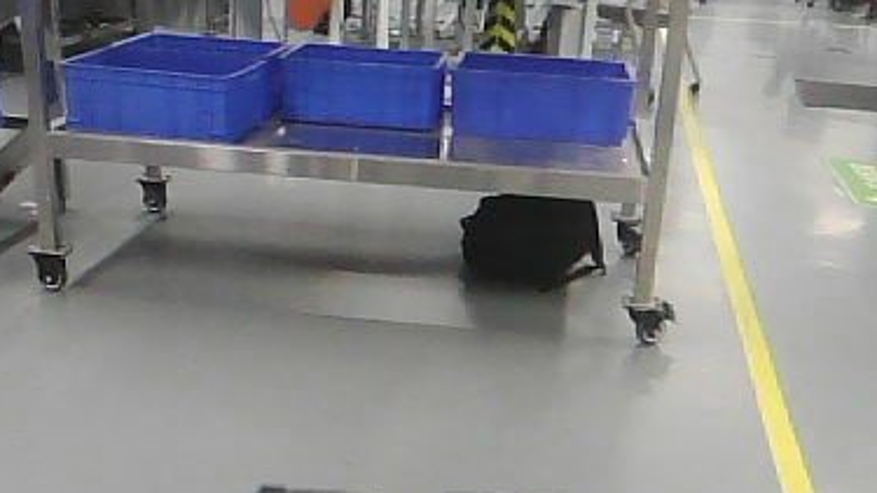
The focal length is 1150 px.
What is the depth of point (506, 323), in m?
2.659
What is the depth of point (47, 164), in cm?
267.1
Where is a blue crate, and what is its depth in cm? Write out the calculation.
Location: (508, 96)
Opposite edges: (455, 93), (633, 104)
Apparent size = √((633 - 455)² + (104 - 93)²) = 178 px
Physical size ≈ 42.6 cm
Depth = focal length × physical size / apparent size = 1150 × 42.6 / 178 = 275.2 cm
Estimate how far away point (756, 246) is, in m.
3.272
